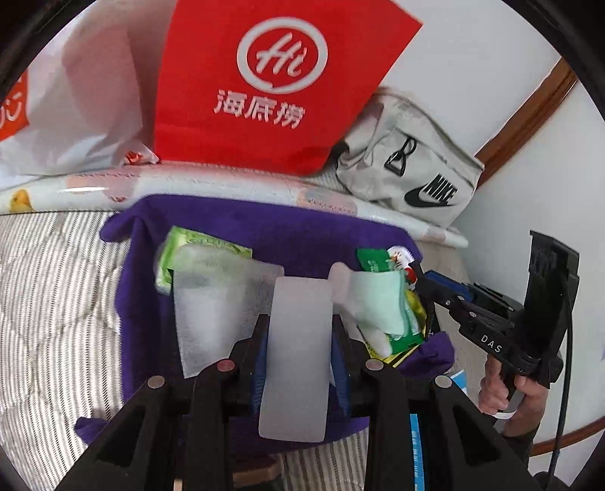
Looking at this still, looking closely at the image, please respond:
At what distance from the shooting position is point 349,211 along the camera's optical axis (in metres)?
0.271

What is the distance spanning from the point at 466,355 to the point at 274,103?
483 mm

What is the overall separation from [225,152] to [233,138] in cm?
2.1

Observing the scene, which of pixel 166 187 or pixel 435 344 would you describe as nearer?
pixel 166 187

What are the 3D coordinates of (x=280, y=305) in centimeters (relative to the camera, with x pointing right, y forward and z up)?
(-0.9, 10.8, -2.1)

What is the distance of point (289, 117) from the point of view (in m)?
0.219

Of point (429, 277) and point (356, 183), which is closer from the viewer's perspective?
point (429, 277)

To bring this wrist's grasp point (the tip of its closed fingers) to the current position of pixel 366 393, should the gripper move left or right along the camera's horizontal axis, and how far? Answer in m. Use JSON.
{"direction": "right", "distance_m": 0.024}

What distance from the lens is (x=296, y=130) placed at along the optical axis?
9.35 inches

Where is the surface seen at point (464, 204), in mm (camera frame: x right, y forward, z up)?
(344, 380, 120)

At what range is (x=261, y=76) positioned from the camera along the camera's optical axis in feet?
0.552

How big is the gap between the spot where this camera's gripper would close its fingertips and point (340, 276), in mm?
88

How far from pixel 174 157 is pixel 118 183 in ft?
0.307

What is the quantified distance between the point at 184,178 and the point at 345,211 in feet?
0.593

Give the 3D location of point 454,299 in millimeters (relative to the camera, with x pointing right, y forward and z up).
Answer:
(139, 173, -33)

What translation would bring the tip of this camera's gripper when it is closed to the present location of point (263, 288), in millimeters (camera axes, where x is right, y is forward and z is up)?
(-27, 49, 14)

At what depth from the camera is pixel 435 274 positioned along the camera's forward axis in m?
0.215

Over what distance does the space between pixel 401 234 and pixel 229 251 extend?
0.239m

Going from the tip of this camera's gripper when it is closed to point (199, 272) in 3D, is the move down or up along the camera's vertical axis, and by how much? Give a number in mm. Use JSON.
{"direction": "up", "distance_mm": 28}

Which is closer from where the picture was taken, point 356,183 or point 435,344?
point 435,344

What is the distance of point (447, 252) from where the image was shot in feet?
1.452

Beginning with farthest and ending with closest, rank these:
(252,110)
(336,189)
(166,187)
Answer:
1. (336,189)
2. (252,110)
3. (166,187)

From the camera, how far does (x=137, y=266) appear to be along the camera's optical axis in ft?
0.461

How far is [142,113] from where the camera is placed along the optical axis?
0.575ft

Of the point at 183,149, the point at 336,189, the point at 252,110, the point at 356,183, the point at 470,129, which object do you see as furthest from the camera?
the point at 470,129

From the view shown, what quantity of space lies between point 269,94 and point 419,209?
294 mm

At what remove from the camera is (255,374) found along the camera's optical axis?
0.255 feet
